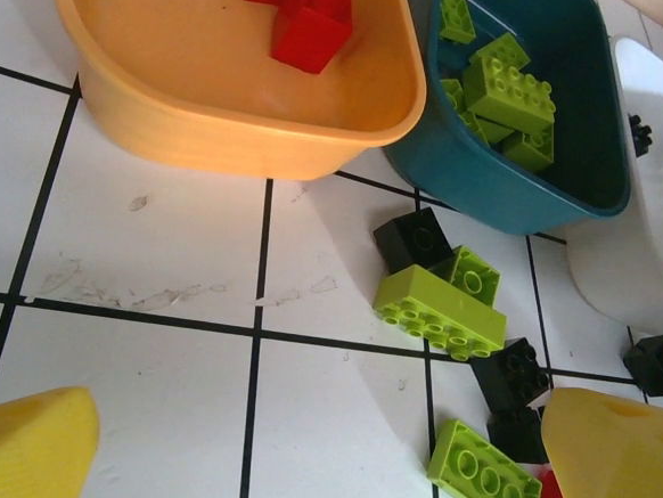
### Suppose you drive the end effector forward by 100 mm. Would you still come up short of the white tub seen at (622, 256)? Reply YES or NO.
YES

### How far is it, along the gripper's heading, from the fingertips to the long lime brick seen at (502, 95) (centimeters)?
23.5 cm

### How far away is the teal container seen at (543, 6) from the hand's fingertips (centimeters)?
42.1 cm

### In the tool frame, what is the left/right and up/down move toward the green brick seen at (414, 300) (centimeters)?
4.7 cm right; 4.9 cm down

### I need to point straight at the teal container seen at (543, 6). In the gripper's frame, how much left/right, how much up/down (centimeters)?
19.4 cm right; 8.6 cm up

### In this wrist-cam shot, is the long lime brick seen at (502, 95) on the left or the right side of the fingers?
right

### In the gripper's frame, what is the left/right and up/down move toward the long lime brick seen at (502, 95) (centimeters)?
12.1 cm right; 3.0 cm up

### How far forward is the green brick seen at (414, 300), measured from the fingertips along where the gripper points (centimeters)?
11.6 cm

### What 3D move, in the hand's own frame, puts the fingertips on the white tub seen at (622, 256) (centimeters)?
19.8 cm right; 6.3 cm down; 18.8 cm forward

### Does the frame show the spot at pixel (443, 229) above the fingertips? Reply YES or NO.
YES

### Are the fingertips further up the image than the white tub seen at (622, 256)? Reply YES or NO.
NO

